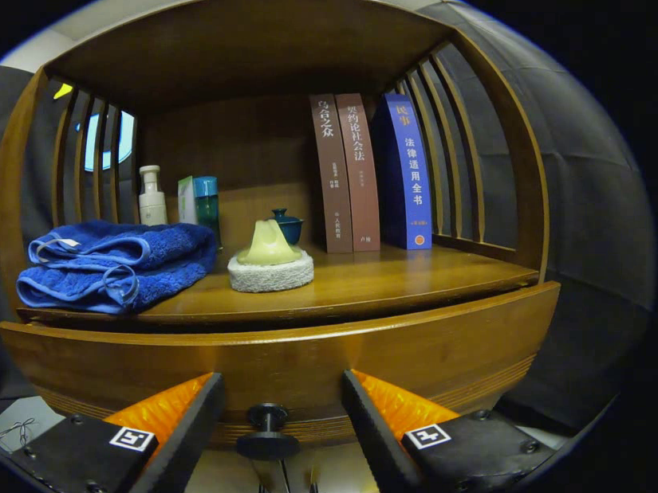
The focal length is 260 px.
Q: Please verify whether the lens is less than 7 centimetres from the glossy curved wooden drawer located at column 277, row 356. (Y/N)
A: N
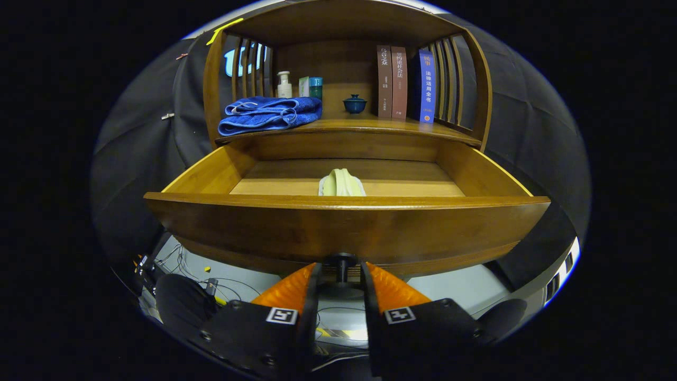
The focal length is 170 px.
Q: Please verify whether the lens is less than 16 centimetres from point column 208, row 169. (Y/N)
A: N
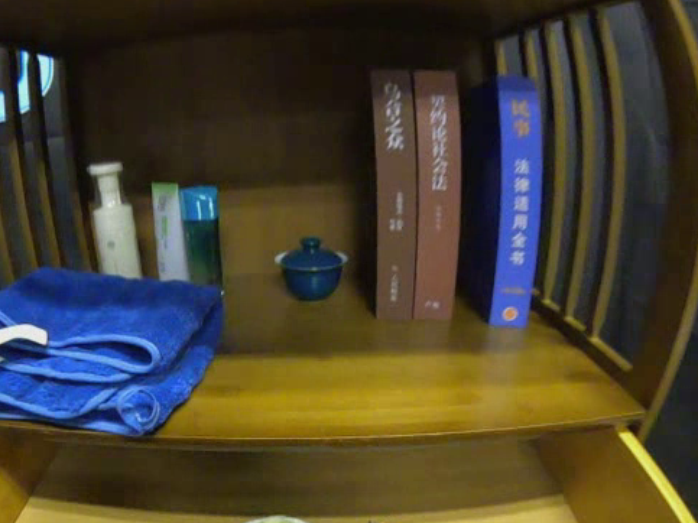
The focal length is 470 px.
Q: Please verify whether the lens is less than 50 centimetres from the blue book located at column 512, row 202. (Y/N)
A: Y
